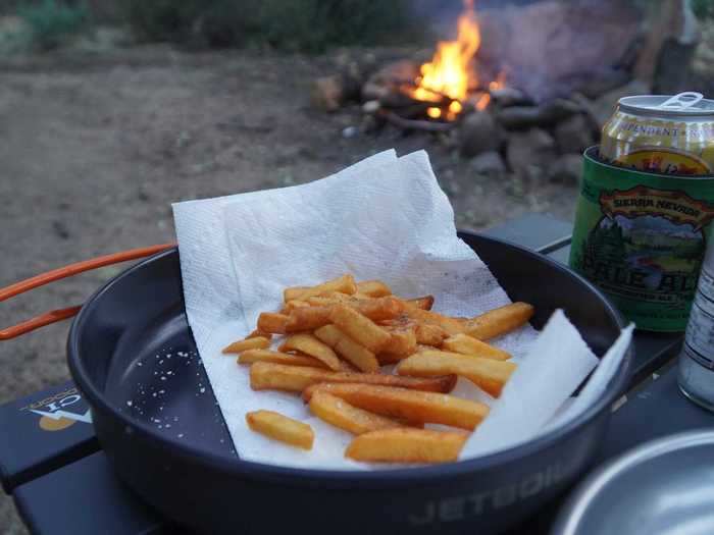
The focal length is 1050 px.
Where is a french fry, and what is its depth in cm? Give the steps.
Pixel: (323, 376)
Edge pixels: (250, 376), (454, 384)
Span in the image = √((454 - 250)² + (384 - 376)²) = 204 px
Physical span ≈ 8.5 cm
Depth = focal length × physical span / span in the image = 1050 × 8.5 / 204 = 43.8 cm
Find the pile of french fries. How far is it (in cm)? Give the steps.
Pixel: (355, 376)
Edge pixels: (223, 352), (508, 376)
Span in the image = √((508 - 223)² + (376 - 352)²) = 286 px
Physical span ≈ 11.9 cm
Depth = focal length × physical span / span in the image = 1050 × 11.9 / 286 = 43.7 cm
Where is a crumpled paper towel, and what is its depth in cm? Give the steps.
Pixel: (320, 249)
Edge pixels: (186, 291), (571, 328)
Span in the image = √((571 - 186)² + (328 - 291)²) = 387 px
Physical span ≈ 19.3 cm
Depth = focal length × physical span / span in the image = 1050 × 19.3 / 387 = 52.4 cm
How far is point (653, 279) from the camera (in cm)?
45.8
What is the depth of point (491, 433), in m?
0.362
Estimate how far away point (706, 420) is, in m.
0.431
